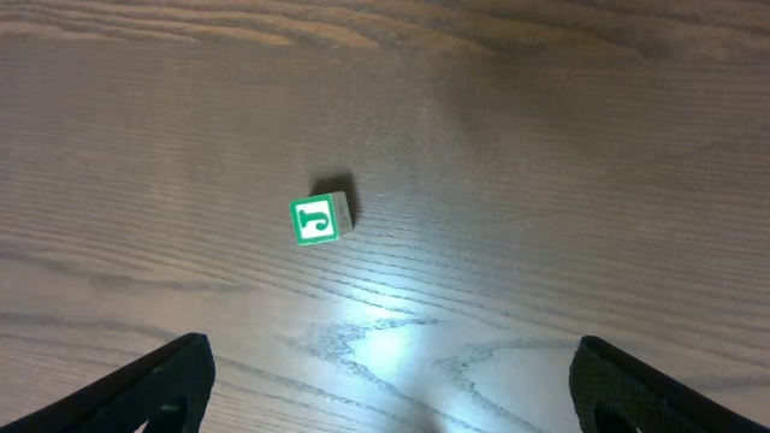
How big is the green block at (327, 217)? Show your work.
True span ≈ 3.8 cm
Edge pixels: (294, 224), (349, 213)
Apparent span = √((349 - 294)² + (224 - 213)²) = 56 px
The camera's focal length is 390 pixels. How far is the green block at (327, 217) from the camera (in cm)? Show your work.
Distance from the camera = focal length × true span / apparent span = 390 × 3.8 / 56 = 26.5 cm
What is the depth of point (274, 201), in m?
0.287
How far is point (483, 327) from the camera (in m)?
0.268
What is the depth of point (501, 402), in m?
0.271
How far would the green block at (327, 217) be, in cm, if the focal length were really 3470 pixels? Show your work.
Distance from the camera = focal length × true span / apparent span = 3470 × 3.8 / 56 = 235.5 cm
